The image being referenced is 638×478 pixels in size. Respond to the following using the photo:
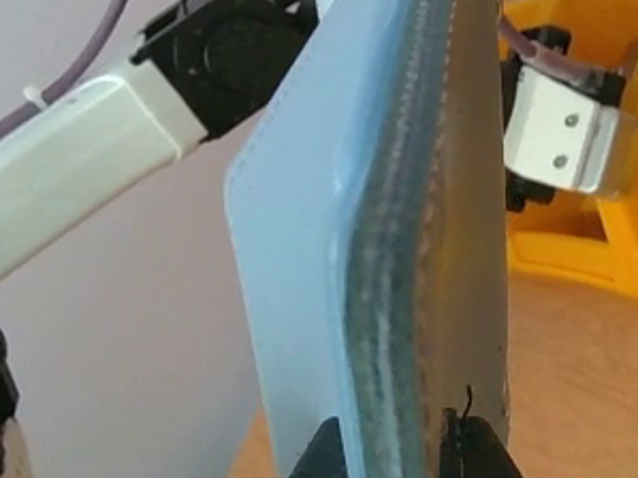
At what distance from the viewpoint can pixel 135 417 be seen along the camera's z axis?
0.905 m

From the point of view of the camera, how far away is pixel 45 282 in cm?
85.7

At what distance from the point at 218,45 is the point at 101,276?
51.1 centimetres

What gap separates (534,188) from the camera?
0.425 meters

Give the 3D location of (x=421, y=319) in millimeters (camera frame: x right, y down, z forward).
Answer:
(9, 7, 76)

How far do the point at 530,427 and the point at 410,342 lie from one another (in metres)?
0.448

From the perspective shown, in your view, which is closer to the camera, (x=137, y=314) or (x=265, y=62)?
(x=265, y=62)

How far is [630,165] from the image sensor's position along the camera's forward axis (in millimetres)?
387

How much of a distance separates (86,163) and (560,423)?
0.292 metres

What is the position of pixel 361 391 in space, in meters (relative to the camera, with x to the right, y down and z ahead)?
(0.004, 0.013, 0.074)

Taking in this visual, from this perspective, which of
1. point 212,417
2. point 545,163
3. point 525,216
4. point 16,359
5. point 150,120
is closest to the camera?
point 545,163

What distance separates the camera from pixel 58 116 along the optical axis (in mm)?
420

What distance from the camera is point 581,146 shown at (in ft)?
1.231

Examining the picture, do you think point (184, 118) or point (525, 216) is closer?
point (184, 118)

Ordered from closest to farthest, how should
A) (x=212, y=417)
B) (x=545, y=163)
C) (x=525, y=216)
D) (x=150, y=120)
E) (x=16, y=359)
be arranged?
(x=545, y=163), (x=150, y=120), (x=525, y=216), (x=16, y=359), (x=212, y=417)

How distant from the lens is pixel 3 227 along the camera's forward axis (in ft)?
1.428

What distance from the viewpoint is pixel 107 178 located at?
43.2cm

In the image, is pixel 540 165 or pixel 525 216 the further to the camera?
pixel 525 216

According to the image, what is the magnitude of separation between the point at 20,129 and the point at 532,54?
10.10 inches

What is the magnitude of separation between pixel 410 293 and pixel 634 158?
347mm

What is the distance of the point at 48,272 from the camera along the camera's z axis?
2.810ft

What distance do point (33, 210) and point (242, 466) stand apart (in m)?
0.470

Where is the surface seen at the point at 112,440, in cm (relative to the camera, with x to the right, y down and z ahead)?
(-20.8, 20.3, 89.9)
